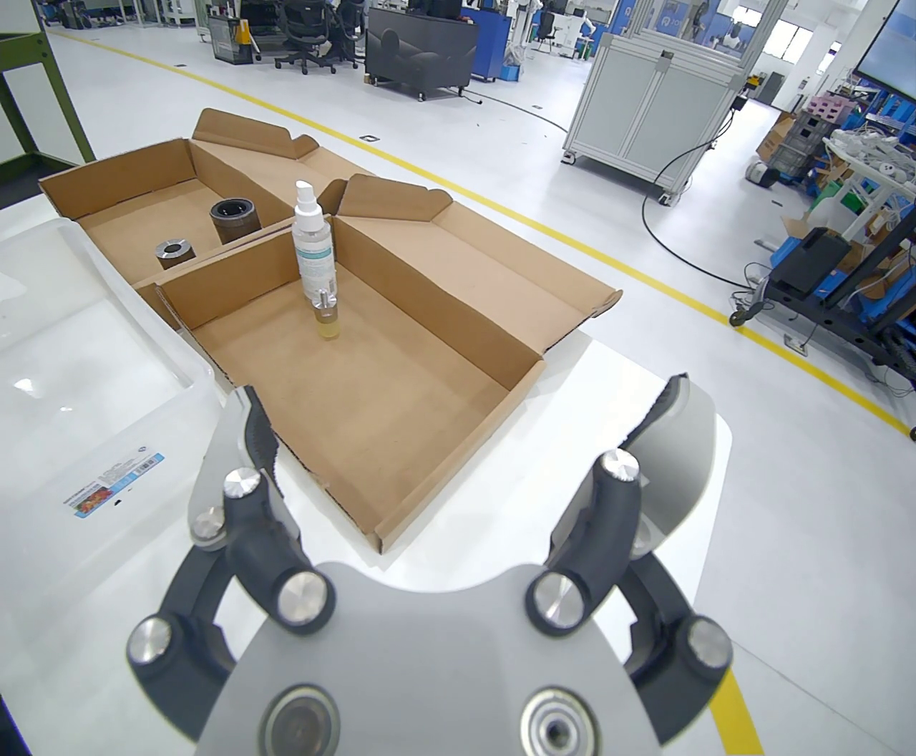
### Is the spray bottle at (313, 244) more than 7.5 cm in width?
no

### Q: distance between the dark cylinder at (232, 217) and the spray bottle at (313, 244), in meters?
Roughly 0.126 m.

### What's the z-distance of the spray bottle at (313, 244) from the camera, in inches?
14.2 in from the camera.

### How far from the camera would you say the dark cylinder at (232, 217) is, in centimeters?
Depth: 39.7 cm.

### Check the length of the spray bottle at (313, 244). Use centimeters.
Somewhere around 13.6 cm.

